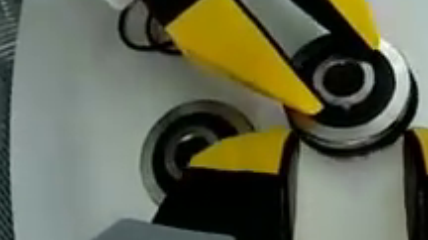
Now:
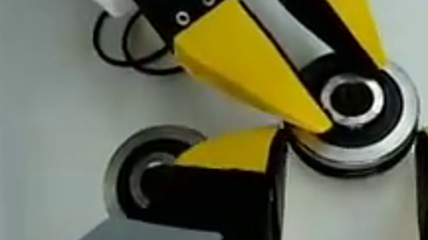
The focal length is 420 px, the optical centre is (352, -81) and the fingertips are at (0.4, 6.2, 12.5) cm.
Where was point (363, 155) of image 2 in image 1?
[355, 134]
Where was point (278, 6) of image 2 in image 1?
out of view
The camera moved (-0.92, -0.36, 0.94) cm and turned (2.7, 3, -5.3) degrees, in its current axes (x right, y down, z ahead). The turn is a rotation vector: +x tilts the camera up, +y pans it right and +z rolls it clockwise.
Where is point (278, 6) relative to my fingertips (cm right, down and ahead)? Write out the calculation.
In image 1: out of view, so can't triangulate
Depth ~ 17.5 cm
Right of the camera = (x - centre x) * depth / focal length = (278 - 352) * 17.5 / 420 = -3.1 cm
Down from the camera = (y - centre y) * depth / focal length = (6 - (-81)) * 17.5 / 420 = 3.6 cm
From the fingertips = (right, down, depth) - fingertips = (-3.1, 3.6, 17.5) - (0.4, 6.2, 12.5) = (-3.5, -2.6, 5.0) cm
Between the fingers? no
